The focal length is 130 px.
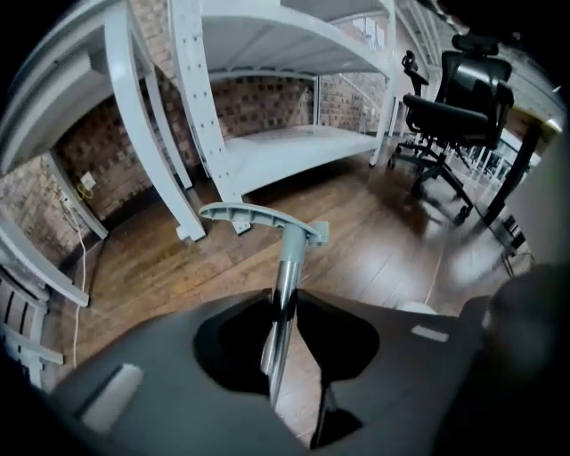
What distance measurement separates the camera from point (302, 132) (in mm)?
706

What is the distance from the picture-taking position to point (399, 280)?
0.952 ft

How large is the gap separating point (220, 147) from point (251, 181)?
0.393 feet

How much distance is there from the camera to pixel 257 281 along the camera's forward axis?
32.4 cm

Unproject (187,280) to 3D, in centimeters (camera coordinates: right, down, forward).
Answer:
(-28.8, 16.1, 32.3)

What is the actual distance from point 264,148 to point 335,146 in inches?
11.26

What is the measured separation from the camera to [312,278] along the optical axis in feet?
1.057

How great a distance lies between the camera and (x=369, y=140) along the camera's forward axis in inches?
23.74

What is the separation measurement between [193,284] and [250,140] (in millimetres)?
694

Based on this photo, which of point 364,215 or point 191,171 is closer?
point 364,215

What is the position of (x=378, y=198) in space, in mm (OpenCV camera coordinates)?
(417, -125, 541)

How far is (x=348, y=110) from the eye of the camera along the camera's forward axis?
109.2 cm

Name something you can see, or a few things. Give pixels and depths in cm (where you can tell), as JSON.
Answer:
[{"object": "pole", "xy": [287, 276], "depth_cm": 10.3}, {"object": "handle", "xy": [253, 217]}, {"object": "black office chair", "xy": [454, 80]}]

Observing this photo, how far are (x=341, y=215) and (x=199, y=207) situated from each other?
0.613 meters

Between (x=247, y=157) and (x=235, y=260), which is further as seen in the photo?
(x=247, y=157)

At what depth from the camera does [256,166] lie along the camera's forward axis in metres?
0.358

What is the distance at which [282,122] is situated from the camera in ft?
2.780

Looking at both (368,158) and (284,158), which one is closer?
(284,158)
